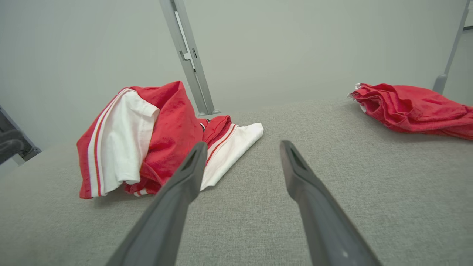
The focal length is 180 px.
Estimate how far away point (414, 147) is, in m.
0.239
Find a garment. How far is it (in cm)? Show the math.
Location: (178, 129)
Edge pixels: (77, 146), (262, 128)
Apparent size = sqrt((262 - 77)^2 + (146 - 128)^2) = 186 px
Real size: about 27.5 cm
Depth = focal length * real size / apparent size = 180 * 27.5 / 186 = 26.6 cm
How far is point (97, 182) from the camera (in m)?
0.243
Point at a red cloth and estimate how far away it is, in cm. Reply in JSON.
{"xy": [411, 109], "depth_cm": 24.0}
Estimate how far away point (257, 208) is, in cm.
21.0
